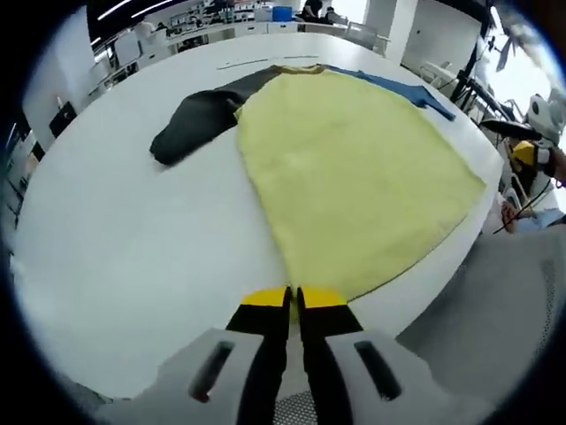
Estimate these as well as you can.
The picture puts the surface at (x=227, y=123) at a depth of 21.4 cm.
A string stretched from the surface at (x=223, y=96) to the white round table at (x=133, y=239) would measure 22.5 cm.
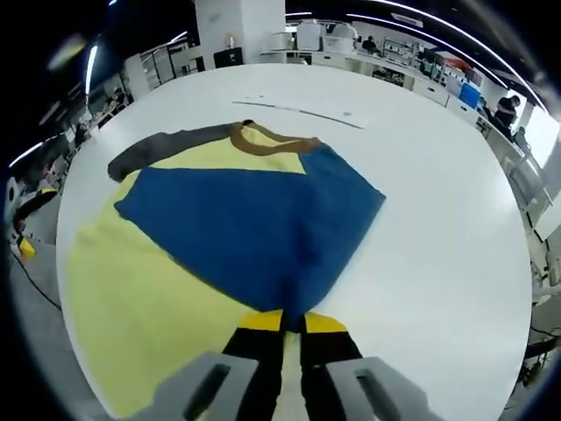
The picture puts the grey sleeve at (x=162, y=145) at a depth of 24.8 cm.
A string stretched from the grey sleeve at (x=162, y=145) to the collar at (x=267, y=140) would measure 20.0 cm.
